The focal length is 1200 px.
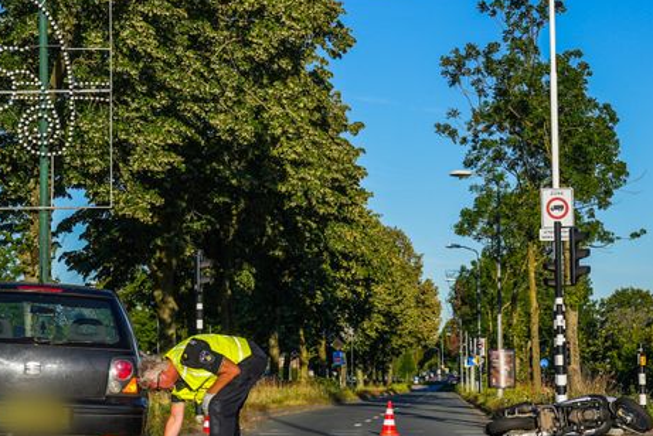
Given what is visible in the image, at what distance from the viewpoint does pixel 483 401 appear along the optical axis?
3950cm

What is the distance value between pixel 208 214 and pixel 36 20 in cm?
911

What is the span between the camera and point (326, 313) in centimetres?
4503

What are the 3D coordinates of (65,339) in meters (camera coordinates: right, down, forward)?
(-2.11, 0.98, 9.80)

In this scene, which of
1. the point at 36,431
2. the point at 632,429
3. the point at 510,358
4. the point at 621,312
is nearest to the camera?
the point at 36,431

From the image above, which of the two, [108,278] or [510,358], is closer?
[108,278]

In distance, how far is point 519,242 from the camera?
33191mm

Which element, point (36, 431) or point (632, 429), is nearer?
point (36, 431)

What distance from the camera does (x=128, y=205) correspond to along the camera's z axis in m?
24.7

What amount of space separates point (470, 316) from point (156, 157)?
55.2 meters

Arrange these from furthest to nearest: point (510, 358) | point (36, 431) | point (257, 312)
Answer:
point (510, 358) → point (257, 312) → point (36, 431)

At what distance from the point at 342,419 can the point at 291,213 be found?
6.25 metres

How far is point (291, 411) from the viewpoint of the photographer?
35469 mm

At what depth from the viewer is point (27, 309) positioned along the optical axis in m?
10.0

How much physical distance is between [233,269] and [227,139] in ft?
29.3

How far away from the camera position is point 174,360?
9813 millimetres

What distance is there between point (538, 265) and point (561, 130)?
4.43 metres

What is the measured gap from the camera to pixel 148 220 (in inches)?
968

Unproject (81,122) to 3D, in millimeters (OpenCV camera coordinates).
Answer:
(-4781, -1863, 23742)

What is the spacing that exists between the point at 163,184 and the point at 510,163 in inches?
398

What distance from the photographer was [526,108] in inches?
1255

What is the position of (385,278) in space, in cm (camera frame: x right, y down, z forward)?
(276, 279, 5528)
